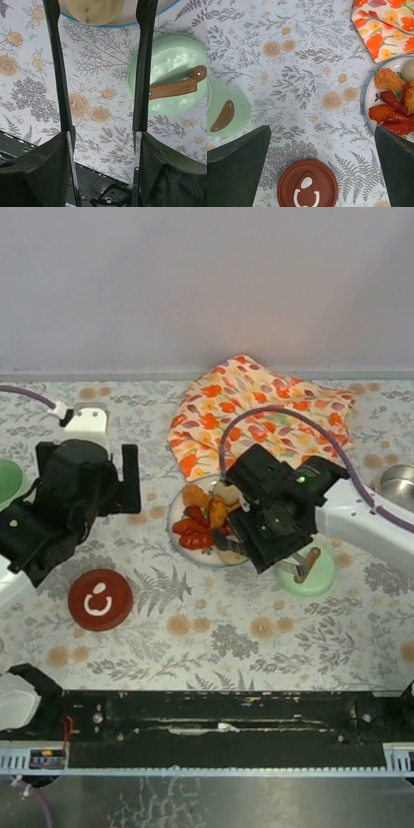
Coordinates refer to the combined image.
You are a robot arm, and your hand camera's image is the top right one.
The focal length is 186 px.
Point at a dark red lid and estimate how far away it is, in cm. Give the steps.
Location: (307, 189)
Endpoints: (278, 182), (337, 182)
Span in the image = 337 - 278 = 59 px
True span ≈ 11.0 cm
Depth = focal length × true span / span in the image = 186 × 11.0 / 59 = 34.7 cm
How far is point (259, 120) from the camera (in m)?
0.389
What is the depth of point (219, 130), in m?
0.311
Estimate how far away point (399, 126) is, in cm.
34.5
